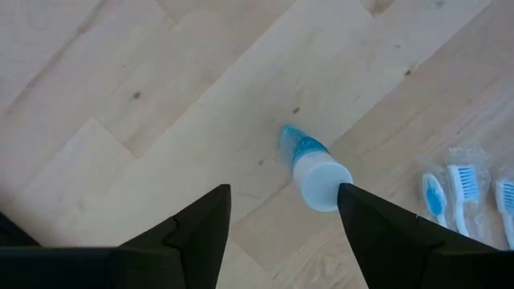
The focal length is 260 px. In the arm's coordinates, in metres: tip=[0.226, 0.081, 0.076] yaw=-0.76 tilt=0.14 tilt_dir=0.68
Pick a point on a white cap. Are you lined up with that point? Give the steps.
White cap: pixel (315, 170)
Spot straight below the gripper: (270, 146)
Gap right in the picture: about 0.017 m
Gap up in the picture: about 0.005 m (measured in the arm's xy plane; from this camera angle, the point appears below the landing spot)
Picture right, in the arm's axes = (cos(yaw), sin(yaw)) = (cos(-0.76), sin(-0.76)) = (0.725, -0.689)
Picture up, in the arm's axes = (-sin(yaw), cos(yaw)) = (0.689, 0.725)
Move = gap right * picture right + gap up * picture up = 0.017 * (0.725, -0.689) + 0.005 * (0.689, 0.725) = (0.016, -0.008) m
Goal = tip + move = (0.226, 0.081) + (0.016, -0.008) = (0.242, 0.073) m
Length of the move = sqrt(0.016^2 + (-0.008)^2) = 0.018 m
Lined up (within 0.02 m)? 0.018 < 0.02, so yes
